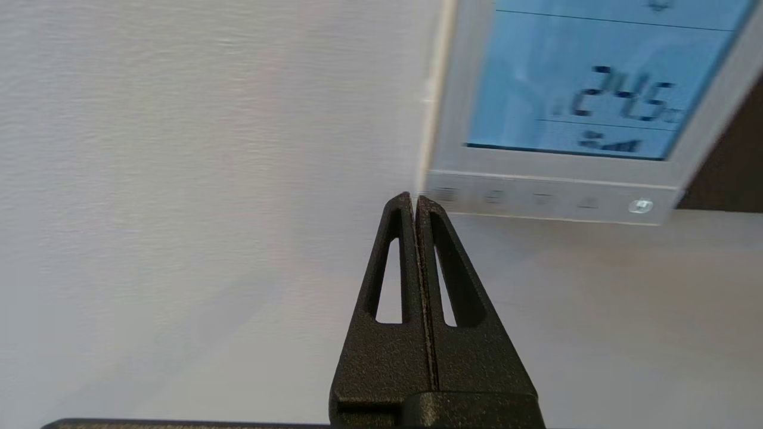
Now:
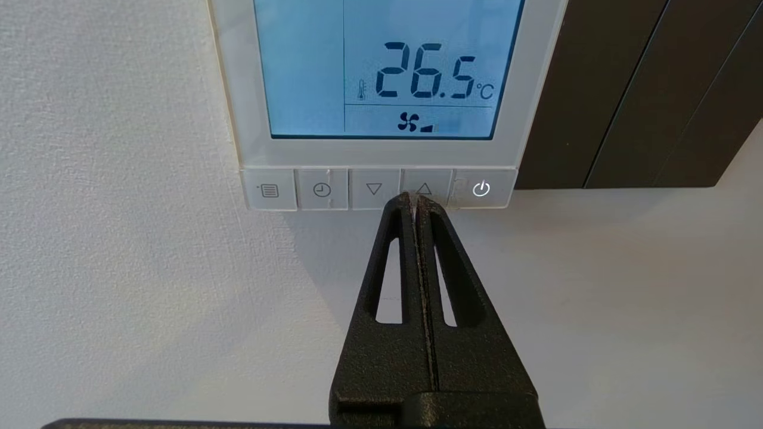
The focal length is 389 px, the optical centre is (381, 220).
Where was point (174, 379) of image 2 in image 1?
[285, 363]
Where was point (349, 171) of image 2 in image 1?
[523, 181]
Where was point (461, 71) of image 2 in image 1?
[656, 96]
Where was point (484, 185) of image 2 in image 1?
[644, 202]
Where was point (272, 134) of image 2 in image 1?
[465, 143]
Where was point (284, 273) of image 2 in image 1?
hidden
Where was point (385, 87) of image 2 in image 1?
[580, 106]
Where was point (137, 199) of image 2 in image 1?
[305, 193]
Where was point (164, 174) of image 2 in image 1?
[337, 172]
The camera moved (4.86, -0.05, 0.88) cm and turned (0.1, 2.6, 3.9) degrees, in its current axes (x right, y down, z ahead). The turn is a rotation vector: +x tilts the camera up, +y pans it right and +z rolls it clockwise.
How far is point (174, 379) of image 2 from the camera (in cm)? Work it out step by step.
Match in image 1: (285, 363)
Lens distortion: small
Corrected for the turn = (285, 363) rotated by (-0.1, -2.6, -3.9) degrees = (276, 372)
Shift in x = 276 - 174 = 102 px
Pixels from centre = 276 - 381 = -105 px
Depth = (focal length * move right - pixels from centre * move ahead) / shift = (389 * 4.86 - (-105) * 0.88) / 102 = (1890.54 - (-92.4)) / 102 = 1982.94 / 102 = 19.4 cm
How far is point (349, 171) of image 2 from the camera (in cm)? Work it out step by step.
Match in image 1: (523, 181)
Lens distortion: small
Corrected for the turn = (523, 181) rotated by (-0.1, -2.6, -3.9) degrees = (500, 173)
Shift in x = 500 - 349 = 151 px
Pixels from centre = 500 - 381 = 119 px
Depth = (focal length * move right - pixels from centre * move ahead) / shift = (389 * 4.86 - 119 * 0.88) / 151 = (1890.54 - 104.72) / 151 = 1785.82 / 151 = 11.8 cm
